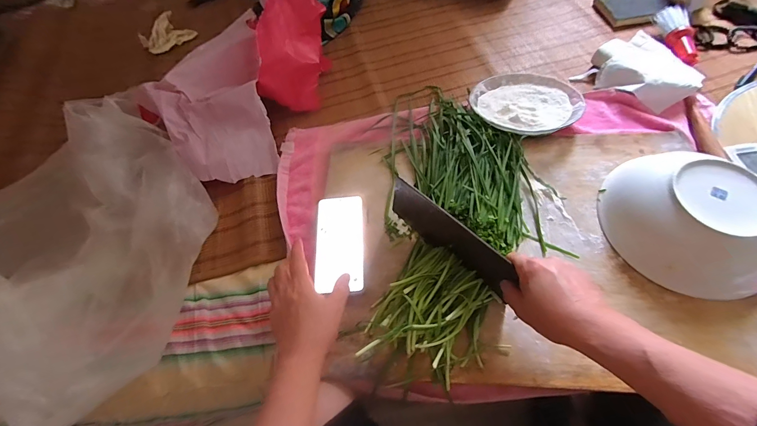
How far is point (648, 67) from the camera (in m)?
0.564
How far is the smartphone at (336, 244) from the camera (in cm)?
47.8
